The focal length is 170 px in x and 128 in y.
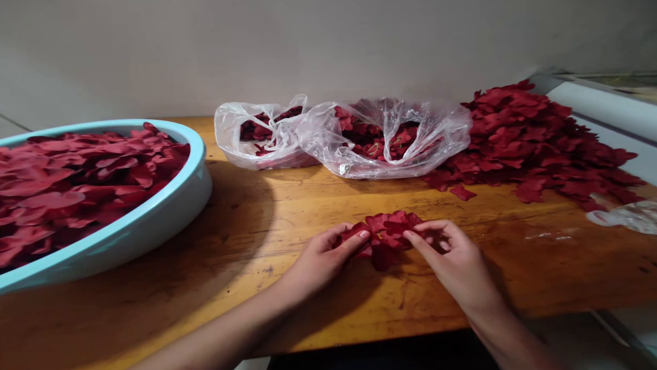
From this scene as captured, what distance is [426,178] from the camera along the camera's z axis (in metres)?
0.328

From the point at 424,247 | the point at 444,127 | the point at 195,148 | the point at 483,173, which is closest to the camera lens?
the point at 424,247

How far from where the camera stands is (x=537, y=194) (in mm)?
297

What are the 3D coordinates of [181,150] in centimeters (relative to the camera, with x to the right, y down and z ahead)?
(-22.2, -6.9, 27.0)

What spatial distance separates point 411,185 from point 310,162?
222 millimetres

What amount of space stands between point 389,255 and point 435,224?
87mm

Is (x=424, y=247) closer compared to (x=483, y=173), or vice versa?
(x=424, y=247)

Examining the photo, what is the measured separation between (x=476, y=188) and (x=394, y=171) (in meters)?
0.182

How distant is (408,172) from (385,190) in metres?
0.060

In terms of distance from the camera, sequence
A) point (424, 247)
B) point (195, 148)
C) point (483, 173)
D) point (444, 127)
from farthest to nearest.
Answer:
point (483, 173) > point (444, 127) > point (195, 148) > point (424, 247)

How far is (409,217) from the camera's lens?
266 millimetres

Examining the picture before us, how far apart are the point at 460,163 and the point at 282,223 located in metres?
0.368

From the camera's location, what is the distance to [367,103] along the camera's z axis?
14.24 inches

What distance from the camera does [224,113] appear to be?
347 mm

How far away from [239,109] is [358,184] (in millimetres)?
303

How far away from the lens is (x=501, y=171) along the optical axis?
0.325m

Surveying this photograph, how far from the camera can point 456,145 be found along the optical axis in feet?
0.946

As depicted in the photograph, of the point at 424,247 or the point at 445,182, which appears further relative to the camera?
the point at 445,182

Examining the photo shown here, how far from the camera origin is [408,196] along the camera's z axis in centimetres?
30.9

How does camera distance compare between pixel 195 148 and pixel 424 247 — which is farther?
pixel 195 148

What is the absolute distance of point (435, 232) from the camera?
208mm

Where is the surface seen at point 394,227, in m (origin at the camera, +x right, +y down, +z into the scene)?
(0.090, 0.076, 0.220)

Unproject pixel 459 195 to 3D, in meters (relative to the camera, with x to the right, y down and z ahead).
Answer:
(0.247, 0.027, 0.301)
